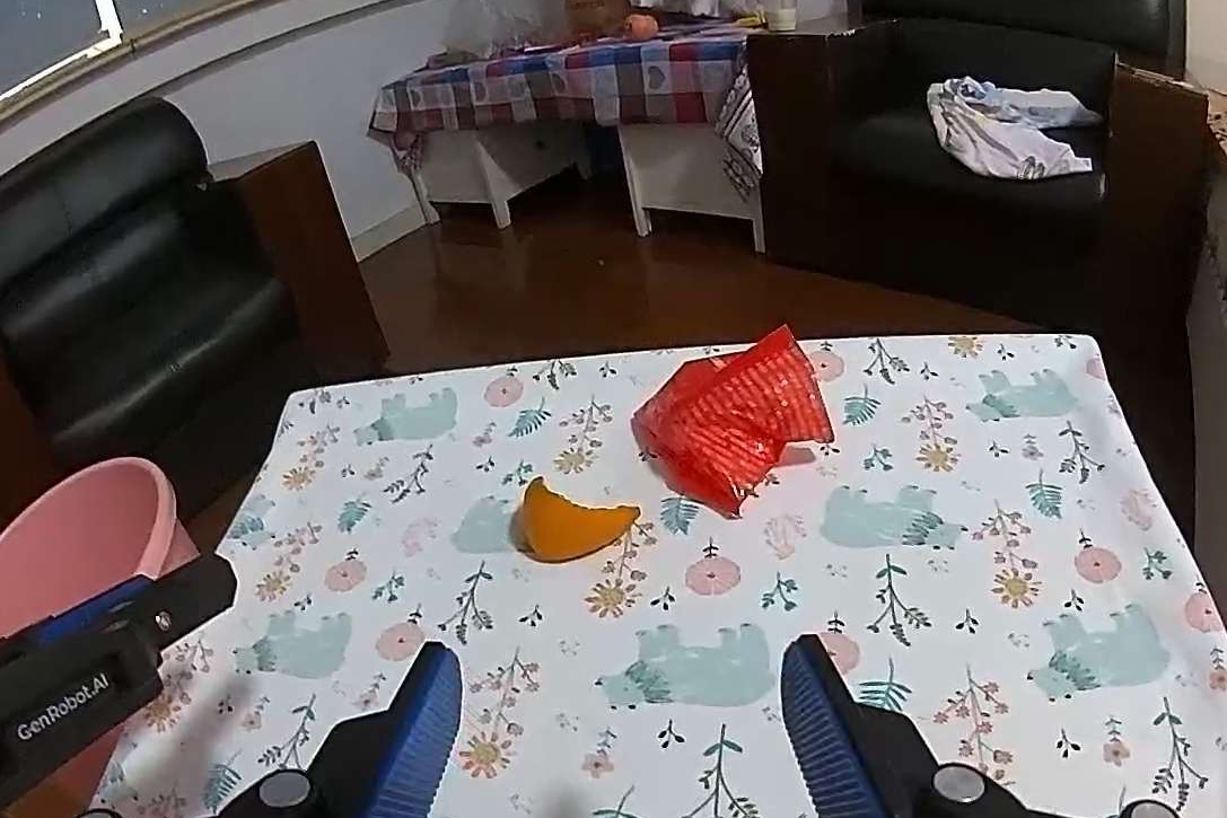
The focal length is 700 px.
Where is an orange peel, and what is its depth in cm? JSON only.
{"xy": [560, 530], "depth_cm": 29.7}
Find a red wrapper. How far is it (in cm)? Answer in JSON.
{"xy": [722, 419], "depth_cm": 31.2}
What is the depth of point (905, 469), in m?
0.312
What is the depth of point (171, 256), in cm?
129.2
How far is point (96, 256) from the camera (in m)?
1.179
